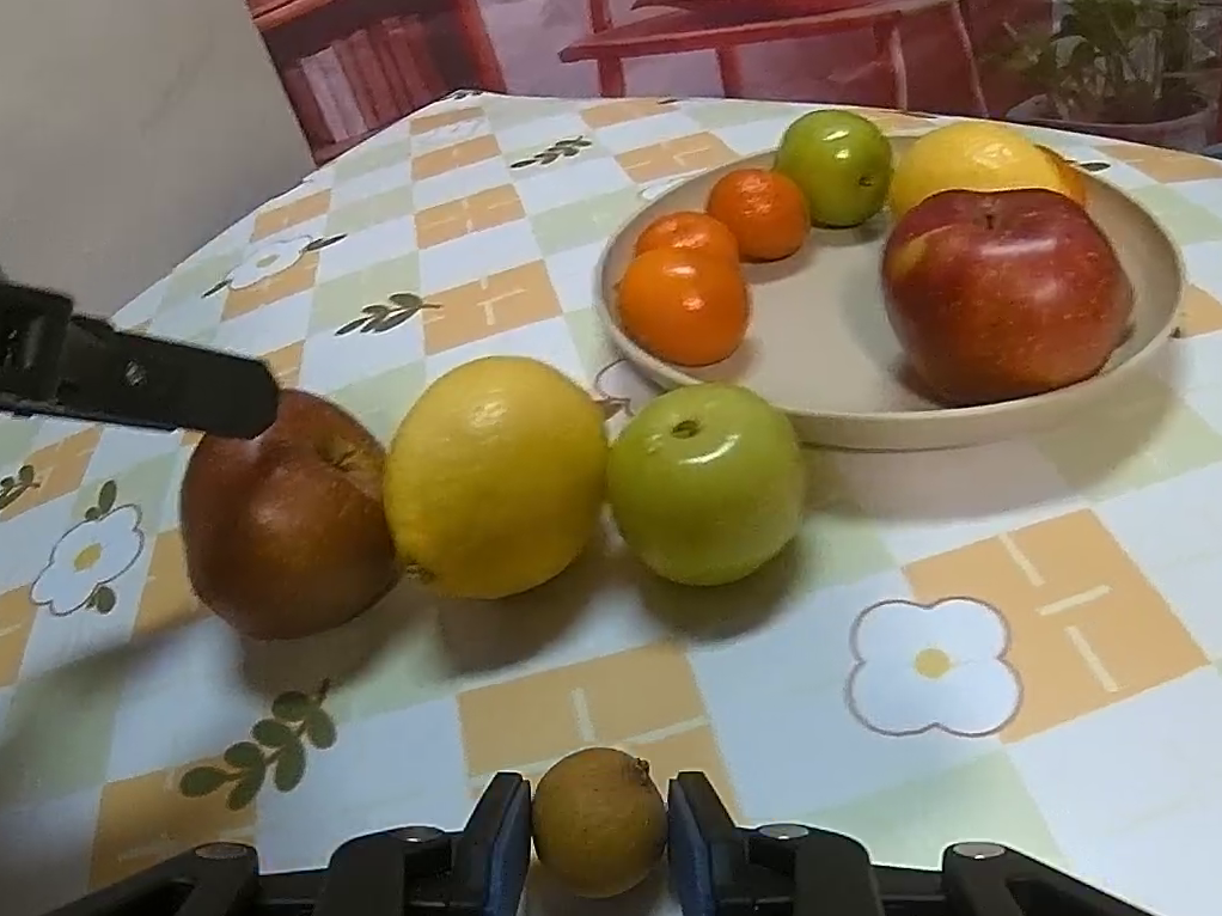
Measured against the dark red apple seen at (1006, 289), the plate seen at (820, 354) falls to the left in the image.
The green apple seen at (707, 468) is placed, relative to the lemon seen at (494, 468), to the right in this shot.
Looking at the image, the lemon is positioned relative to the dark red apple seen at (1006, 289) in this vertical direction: down.
